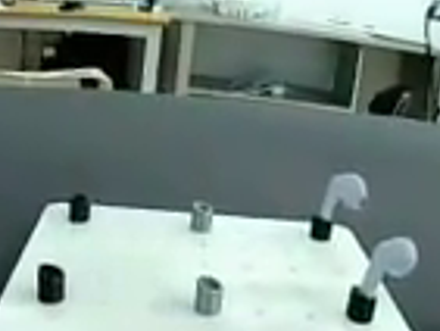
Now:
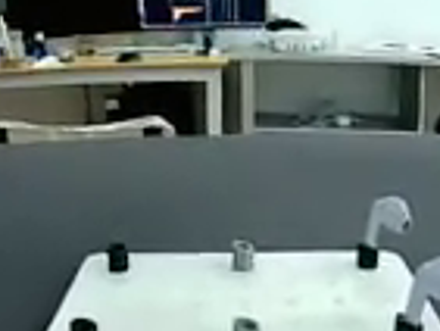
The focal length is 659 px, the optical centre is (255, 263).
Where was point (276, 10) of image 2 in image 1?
out of view
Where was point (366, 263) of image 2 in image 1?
[319, 235]
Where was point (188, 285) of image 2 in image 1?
[149, 241]
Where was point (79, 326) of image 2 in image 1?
[46, 272]
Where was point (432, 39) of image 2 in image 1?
[375, 19]
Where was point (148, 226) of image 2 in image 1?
[106, 179]
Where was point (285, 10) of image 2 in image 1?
out of view
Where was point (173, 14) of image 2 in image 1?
out of view
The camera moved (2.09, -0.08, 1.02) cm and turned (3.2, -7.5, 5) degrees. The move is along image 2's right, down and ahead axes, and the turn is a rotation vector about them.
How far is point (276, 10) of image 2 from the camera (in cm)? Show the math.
Same point in image 1: out of view, so can't triangulate
Estimated depth ≈ 271.7 cm
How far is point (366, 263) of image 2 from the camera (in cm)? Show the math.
Same point in image 1: (319, 235)
Lens distortion: small
Corrected for the turn = (319, 235) rotated by (-3.2, 7.5, -5) degrees = (406, 262)
Parallax in x = 406 − 366 = 40 px
Pixels from centre = 406 − 255 = 151 px
Depth = (focal length × move right − pixels from centre × move ahead) / parallax = (659 × 2.09 − 151 × 1.02) / 40 = (1377.31 − 154.02) / 40 = 1223.29 / 40 = 30.6 cm
